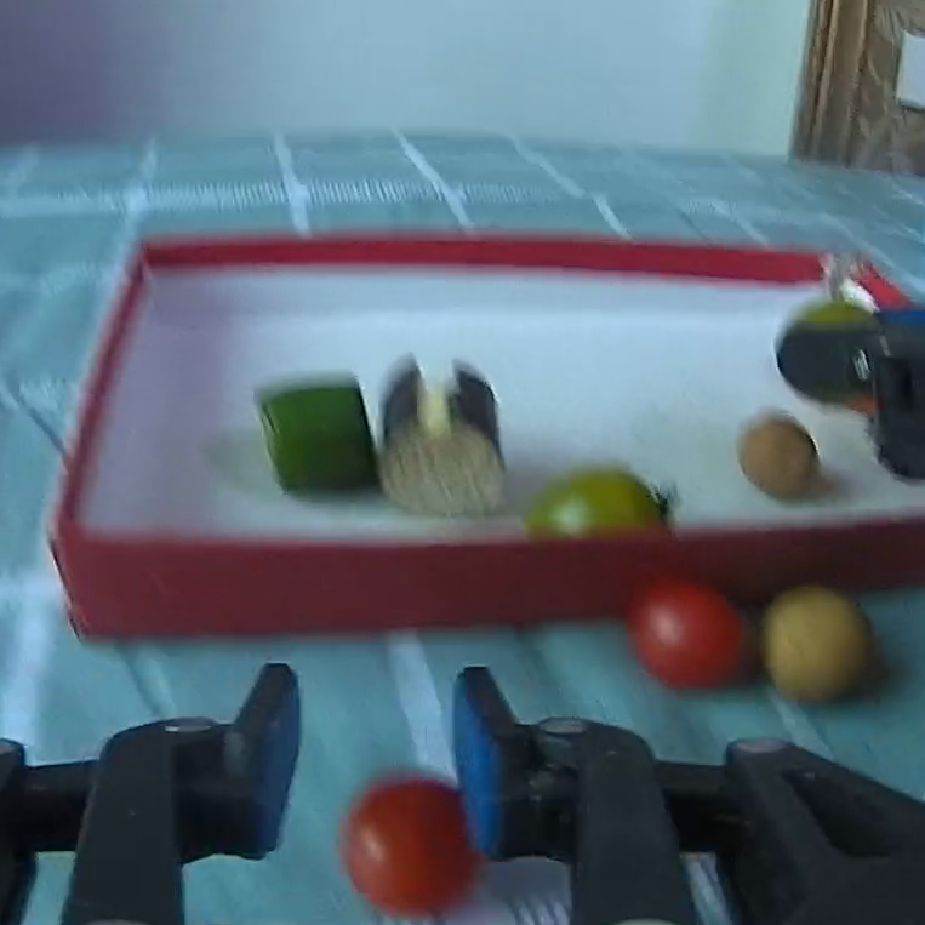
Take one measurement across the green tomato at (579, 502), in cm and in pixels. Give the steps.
Real span ~ 3.4 cm
Edge pixels: (530, 507), (664, 495)
Span in pixels = sqrt((664 - 530)**2 + (507 - 495)**2) = 135 px
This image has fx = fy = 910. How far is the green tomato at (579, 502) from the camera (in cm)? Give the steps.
Distance from the camera = focal length * real span / span in pixels = 910 * 3.4 / 135 = 22.9 cm
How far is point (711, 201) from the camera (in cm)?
55.9
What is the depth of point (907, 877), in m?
0.061
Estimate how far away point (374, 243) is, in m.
0.352
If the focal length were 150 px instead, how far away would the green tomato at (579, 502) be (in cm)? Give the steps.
Distance from the camera = focal length * real span / span in pixels = 150 * 3.4 / 135 = 3.8 cm
